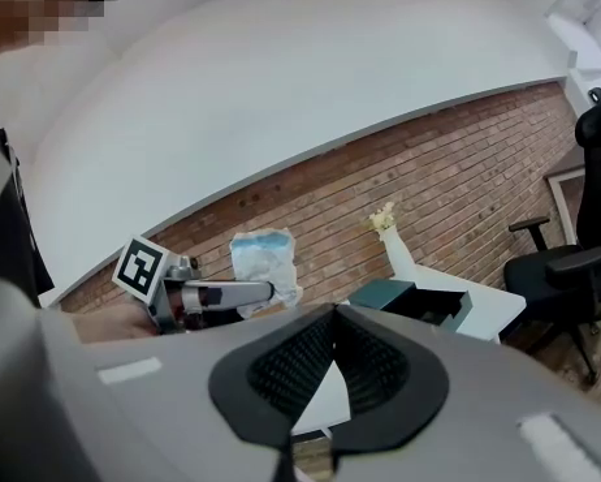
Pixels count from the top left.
farther one between the wrapper @ (x=266, y=259) and the point at (x=489, y=310) = point at (x=489, y=310)
closer to camera (the point at (x=500, y=322) vs the point at (x=511, y=278)) = point at (x=500, y=322)
measured distance the wrapper @ (x=266, y=259) to the point at (x=511, y=278) (m) = 1.156
